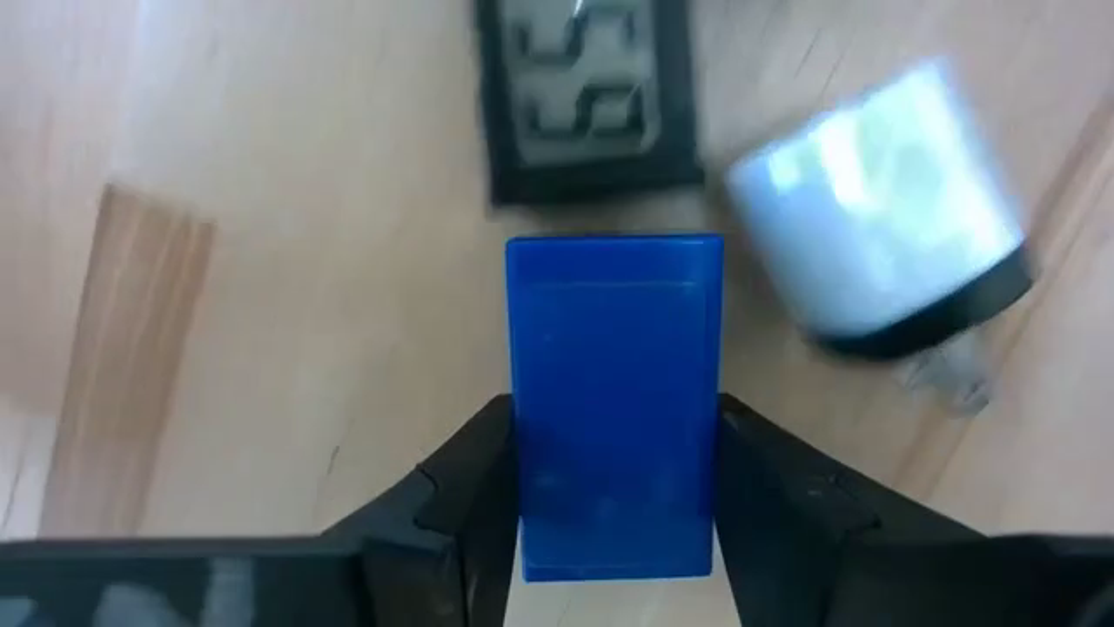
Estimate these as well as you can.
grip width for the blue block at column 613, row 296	3.3 cm.
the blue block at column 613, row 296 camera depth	8.8 cm.
